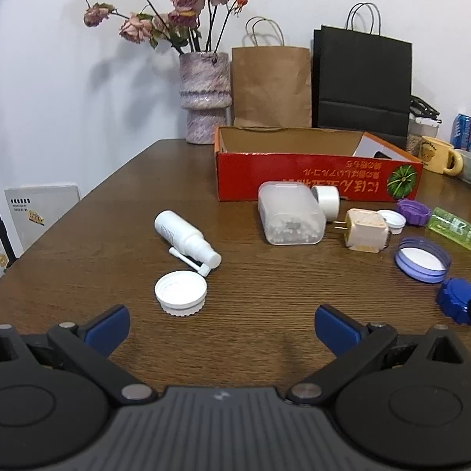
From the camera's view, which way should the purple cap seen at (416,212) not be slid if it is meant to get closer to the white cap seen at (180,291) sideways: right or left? right
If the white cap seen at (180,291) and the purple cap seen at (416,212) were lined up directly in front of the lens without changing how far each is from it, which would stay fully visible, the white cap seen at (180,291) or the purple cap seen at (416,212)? the white cap
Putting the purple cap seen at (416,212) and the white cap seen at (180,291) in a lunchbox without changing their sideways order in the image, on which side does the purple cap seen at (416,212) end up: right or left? right
